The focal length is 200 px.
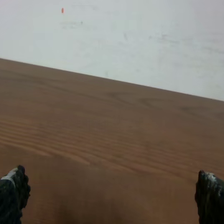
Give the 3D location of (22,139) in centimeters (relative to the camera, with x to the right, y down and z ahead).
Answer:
(-15.1, 4.6, 34.3)

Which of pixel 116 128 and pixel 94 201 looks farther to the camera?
pixel 116 128

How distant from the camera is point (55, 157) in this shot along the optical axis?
0.321 meters

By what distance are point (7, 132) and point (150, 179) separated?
0.831 feet

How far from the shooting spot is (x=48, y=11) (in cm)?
54.3

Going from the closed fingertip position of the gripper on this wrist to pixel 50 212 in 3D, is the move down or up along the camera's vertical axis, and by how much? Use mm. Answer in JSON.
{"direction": "down", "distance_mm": 89}

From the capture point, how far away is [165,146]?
0.385m

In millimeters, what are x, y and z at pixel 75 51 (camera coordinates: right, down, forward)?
(-106, -174, 588)

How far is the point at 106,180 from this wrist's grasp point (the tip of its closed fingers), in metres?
0.212

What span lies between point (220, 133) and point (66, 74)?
0.438 metres

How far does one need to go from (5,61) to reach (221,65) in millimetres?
631

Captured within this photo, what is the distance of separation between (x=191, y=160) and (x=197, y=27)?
1.166 feet

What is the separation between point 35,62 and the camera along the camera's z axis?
2.032 ft

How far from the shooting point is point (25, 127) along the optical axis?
37.1cm

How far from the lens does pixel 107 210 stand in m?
0.258

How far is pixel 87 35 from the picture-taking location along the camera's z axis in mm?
561

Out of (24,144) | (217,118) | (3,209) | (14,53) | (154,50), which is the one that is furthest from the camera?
(14,53)

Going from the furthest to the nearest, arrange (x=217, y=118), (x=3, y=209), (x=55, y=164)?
(x=217, y=118) → (x=55, y=164) → (x=3, y=209)

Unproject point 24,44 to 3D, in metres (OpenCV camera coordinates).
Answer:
(-0.257, -0.198, 0.594)

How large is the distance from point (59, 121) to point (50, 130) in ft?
0.105

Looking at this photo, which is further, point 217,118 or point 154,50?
point 154,50

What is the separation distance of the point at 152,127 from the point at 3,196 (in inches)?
14.77

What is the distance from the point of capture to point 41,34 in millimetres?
574

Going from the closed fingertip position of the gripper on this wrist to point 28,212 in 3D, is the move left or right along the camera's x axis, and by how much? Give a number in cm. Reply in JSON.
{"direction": "left", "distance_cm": 10.0}

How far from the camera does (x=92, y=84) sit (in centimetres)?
56.5

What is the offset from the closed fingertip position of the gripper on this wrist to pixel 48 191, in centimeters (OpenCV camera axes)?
(-8.4, 7.2, 17.2)

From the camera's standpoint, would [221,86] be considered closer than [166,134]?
No
